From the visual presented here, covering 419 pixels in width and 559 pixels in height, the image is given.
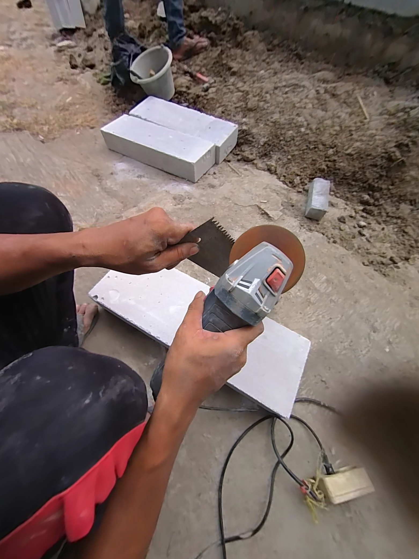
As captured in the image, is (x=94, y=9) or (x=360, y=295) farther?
(x=94, y=9)

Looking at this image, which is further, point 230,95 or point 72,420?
point 230,95

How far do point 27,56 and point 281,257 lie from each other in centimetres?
258.9

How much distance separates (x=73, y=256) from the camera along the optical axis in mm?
230

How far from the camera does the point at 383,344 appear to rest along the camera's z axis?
628 millimetres

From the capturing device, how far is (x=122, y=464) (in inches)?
6.82

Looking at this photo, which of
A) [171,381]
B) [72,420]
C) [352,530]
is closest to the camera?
[72,420]

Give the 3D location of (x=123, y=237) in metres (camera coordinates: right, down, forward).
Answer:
(-0.099, -0.048, 0.227)

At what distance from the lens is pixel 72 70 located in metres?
1.464

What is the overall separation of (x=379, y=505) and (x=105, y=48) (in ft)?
8.654

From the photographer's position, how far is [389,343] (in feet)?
2.066

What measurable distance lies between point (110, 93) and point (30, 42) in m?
1.110

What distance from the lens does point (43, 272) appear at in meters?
0.250

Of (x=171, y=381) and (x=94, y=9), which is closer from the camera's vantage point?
(x=171, y=381)

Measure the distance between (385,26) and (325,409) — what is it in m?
1.665

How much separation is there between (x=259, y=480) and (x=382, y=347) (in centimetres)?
52.8

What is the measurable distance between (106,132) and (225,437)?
1392 millimetres

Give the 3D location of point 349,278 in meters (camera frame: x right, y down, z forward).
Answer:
(0.528, -0.006, 0.742)

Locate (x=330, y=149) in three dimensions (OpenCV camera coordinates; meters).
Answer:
(0.581, -0.624, 0.943)

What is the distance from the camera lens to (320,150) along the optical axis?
0.957m

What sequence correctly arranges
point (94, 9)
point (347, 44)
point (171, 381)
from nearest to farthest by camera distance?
point (171, 381) → point (347, 44) → point (94, 9)

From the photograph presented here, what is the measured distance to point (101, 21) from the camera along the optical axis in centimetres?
153.3

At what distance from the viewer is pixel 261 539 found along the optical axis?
40.5 cm
